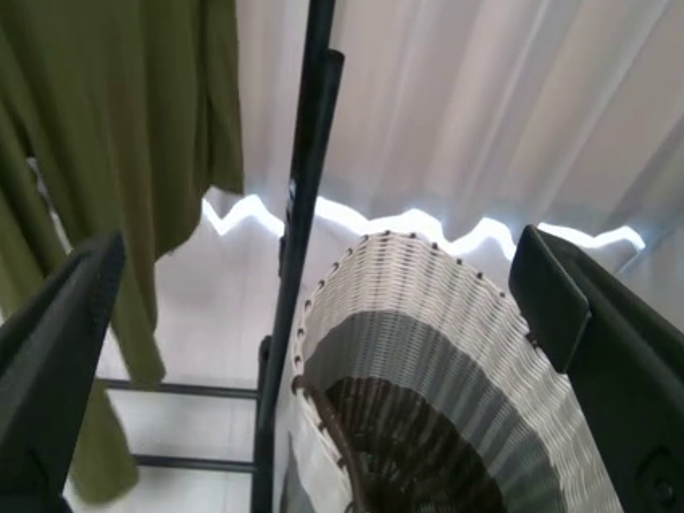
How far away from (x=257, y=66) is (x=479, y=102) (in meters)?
0.497

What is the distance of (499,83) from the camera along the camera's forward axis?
1160 millimetres

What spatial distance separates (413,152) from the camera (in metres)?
1.288

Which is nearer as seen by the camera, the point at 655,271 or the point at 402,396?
the point at 402,396

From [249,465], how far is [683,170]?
4.029 feet

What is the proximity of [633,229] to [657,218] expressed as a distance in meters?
0.070

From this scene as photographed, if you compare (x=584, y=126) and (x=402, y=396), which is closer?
(x=402, y=396)

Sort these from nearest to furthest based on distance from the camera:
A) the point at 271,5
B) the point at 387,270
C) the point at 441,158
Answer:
the point at 387,270, the point at 271,5, the point at 441,158

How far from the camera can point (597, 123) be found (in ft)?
4.088

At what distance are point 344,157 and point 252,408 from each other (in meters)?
0.638

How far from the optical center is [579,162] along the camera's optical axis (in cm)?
132.8

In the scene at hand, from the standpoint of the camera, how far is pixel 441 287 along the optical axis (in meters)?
0.800

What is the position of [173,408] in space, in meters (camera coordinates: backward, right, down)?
(-0.968, -0.324, 0.293)

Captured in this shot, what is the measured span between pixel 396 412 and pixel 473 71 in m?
0.719

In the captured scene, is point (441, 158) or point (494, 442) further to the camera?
point (441, 158)

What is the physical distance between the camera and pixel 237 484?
902 millimetres

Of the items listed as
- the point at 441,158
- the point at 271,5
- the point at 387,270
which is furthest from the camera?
the point at 441,158

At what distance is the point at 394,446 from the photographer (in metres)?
0.970

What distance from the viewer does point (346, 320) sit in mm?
819

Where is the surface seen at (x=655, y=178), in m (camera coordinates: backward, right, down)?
(-1.375, 0.769, -0.194)

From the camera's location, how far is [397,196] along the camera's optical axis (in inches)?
54.77

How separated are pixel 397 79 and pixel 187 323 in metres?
0.695

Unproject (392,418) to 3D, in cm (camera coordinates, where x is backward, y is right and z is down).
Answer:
(-97.5, 9.1, 29.8)
